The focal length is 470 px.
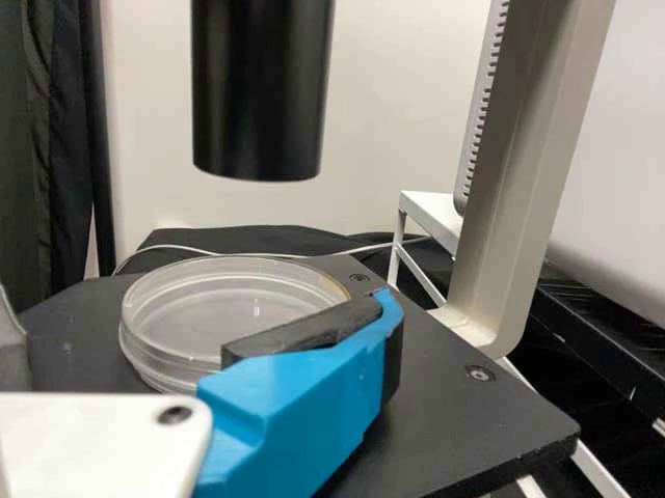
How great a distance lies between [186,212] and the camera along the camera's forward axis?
85.6cm

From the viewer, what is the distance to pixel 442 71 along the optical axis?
0.844 m

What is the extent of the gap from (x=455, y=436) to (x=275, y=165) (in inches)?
4.04

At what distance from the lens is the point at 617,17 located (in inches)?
11.11

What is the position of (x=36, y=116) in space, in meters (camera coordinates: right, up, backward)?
(-0.451, 0.199, -0.725)

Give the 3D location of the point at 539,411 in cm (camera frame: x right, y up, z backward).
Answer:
(7.5, -5.9, -16.7)

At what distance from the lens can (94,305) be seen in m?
0.206

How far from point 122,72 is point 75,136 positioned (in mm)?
127

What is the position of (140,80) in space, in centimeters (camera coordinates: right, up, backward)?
(-30.6, 26.9, -76.5)

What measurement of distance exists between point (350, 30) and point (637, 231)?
0.653 meters

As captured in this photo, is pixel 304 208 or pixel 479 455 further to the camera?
pixel 304 208

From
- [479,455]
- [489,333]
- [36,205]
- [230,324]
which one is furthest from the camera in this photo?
[36,205]

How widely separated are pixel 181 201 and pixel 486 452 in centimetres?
78.4

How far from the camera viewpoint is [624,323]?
29.9 cm

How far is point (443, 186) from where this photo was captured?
922mm

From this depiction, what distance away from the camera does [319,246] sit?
829mm

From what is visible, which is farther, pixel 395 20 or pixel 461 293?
pixel 395 20

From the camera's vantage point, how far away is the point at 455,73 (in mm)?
850

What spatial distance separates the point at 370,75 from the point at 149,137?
396 mm

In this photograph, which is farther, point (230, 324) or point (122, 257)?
point (122, 257)

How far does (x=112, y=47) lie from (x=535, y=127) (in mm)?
738

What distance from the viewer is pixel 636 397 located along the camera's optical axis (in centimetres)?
25.2

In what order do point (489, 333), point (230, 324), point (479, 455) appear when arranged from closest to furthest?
point (479, 455) < point (230, 324) < point (489, 333)
